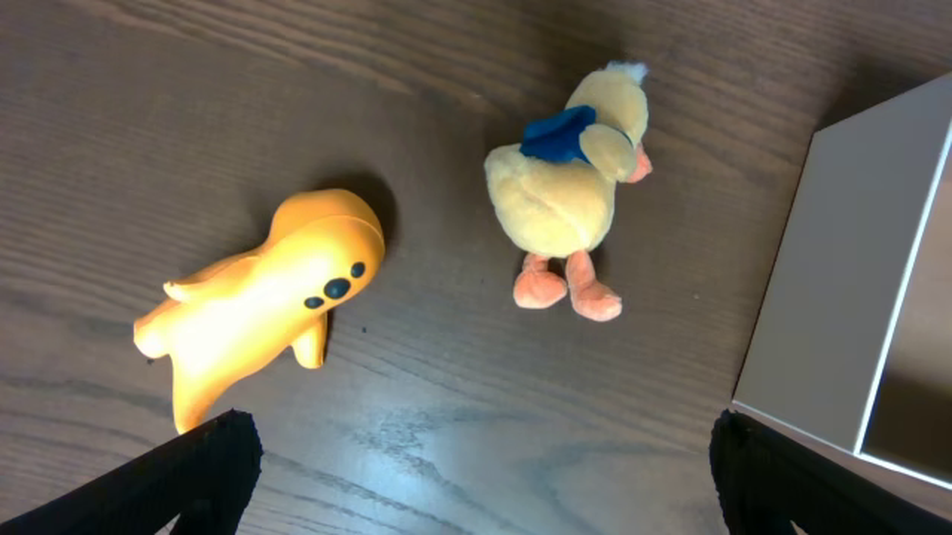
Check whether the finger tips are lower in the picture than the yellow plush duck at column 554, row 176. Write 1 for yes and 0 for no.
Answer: 1
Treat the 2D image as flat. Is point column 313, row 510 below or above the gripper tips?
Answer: below
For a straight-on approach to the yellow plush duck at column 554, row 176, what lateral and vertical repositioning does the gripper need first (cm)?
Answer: 3.9 cm to the right / 0.4 cm up
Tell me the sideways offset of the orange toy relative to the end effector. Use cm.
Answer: 11.7 cm to the left
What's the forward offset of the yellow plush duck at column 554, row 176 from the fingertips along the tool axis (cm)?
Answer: 17.6 cm
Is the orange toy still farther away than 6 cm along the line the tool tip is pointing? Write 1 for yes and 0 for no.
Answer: 1
